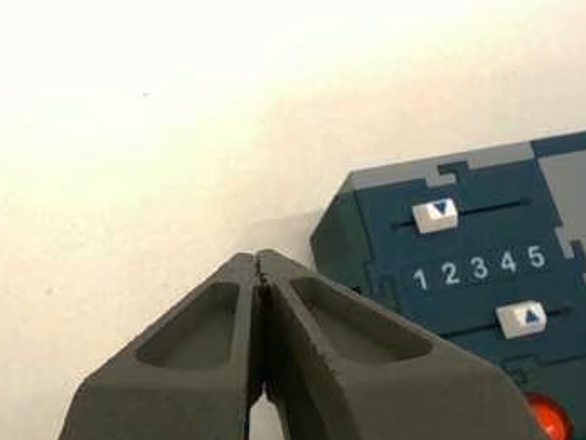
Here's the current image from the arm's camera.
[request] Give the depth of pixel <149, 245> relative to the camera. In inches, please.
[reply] 17.2 inches.
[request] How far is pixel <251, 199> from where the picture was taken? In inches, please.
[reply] 18.0 inches.
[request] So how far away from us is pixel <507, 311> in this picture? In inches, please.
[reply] 14.2 inches.
